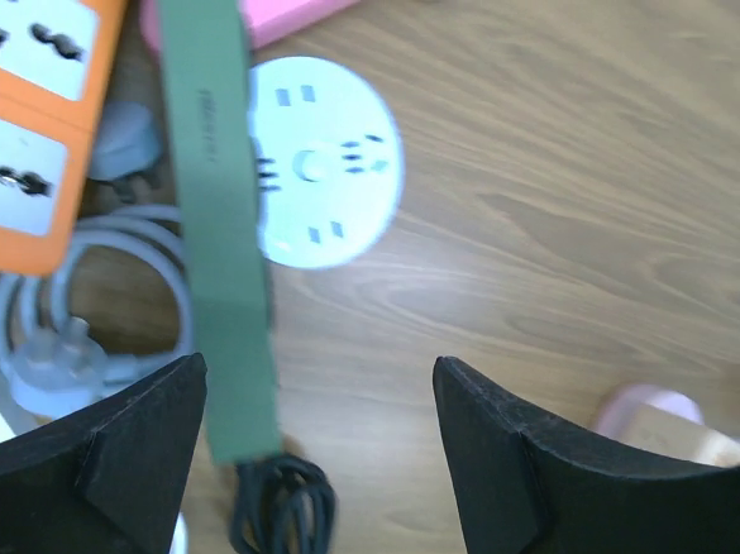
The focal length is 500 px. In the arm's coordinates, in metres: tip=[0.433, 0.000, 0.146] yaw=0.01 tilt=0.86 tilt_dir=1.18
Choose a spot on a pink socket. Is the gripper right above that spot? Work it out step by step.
Pink socket: pixel (266, 22)
Spot straight below the gripper: (275, 340)
Gap right in the image ≈ 0.010 m
Gap up in the image ≈ 0.133 m
Image right, in the arm's axes = (cos(yaw), sin(yaw)) = (cos(0.01), sin(0.01)) = (1.000, 0.010)
Image up, in the arm's axes = (-sin(yaw), cos(yaw)) = (-0.010, 1.000)
Move = gap right * image right + gap up * image up = 0.010 * (1.000, 0.010) + 0.133 * (-0.010, 1.000) = (0.009, 0.133) m
Target = tip + move = (0.433, 0.000) + (0.009, 0.133) = (0.442, 0.133) m
Length of the move = sqrt(0.009^2 + 0.133^2) = 0.133 m
Lined up (within 0.02 m)? 0.133 >= 0.02, so no
